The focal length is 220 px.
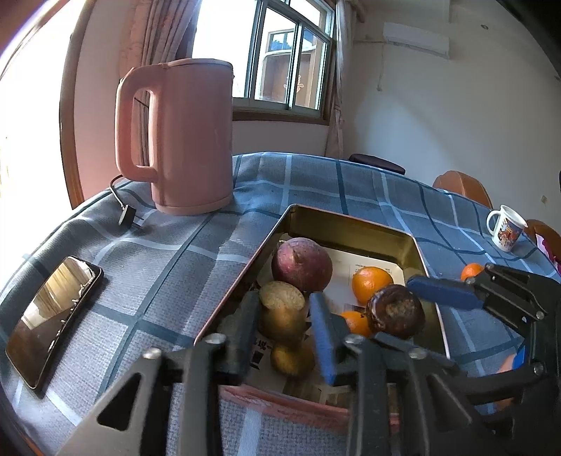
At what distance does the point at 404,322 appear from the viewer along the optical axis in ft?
0.34

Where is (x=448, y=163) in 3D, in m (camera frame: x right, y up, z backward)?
(1.877, 0.884, -1.785)

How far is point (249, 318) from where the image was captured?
0.09m

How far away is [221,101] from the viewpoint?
0.810ft

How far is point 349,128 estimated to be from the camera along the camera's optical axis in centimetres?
232.0

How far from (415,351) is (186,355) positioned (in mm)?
86

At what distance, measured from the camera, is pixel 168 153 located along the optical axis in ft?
0.79

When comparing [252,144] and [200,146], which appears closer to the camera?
[200,146]

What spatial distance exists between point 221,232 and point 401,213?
321mm

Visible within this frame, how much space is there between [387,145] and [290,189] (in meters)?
2.40

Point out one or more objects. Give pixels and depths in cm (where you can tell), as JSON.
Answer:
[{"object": "phone", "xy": [53, 316]}, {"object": "mug", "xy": [507, 228]}, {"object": "purple round fruit", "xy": [302, 264], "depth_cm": 15.8}, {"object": "metal tin tray", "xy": [351, 225], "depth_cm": 23.4}, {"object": "dark wrinkled fruit", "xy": [394, 310], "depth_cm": 10.9}, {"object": "cut brown fruit", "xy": [282, 309], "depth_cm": 13.3}]

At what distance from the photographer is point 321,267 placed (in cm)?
16.3

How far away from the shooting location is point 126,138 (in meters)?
0.19

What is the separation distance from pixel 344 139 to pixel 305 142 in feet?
2.61

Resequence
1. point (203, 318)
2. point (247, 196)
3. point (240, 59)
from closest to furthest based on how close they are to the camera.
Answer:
1. point (203, 318)
2. point (247, 196)
3. point (240, 59)

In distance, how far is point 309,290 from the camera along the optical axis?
0.16 m

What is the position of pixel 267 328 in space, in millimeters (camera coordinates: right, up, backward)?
(-10, -54, -128)

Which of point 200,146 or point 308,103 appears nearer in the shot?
point 200,146
